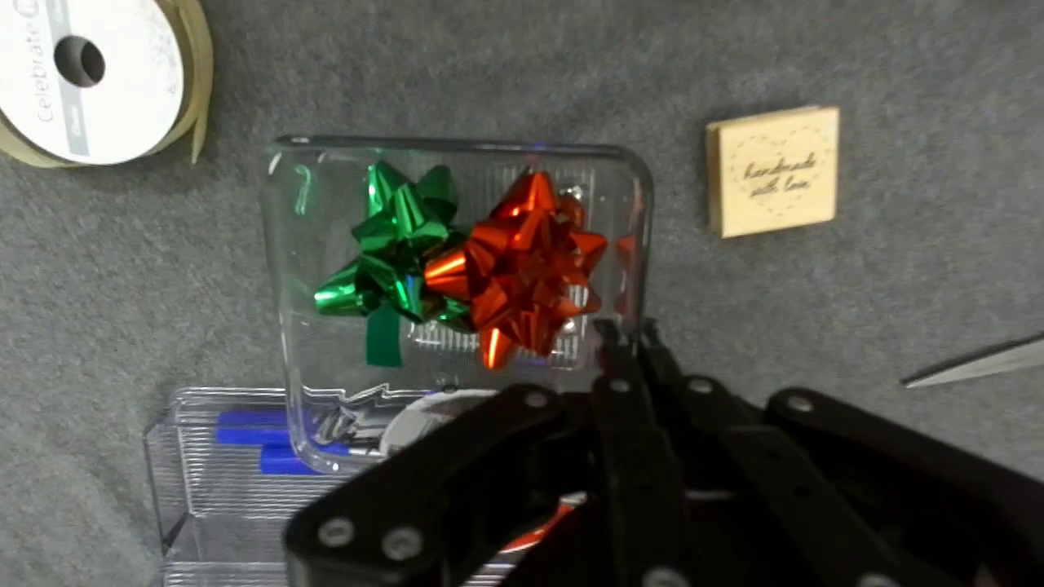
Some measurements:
Question: Set the gripper width for the small tan box: how wide is it? In centimetres, please.
Answer: 5.6 centimetres

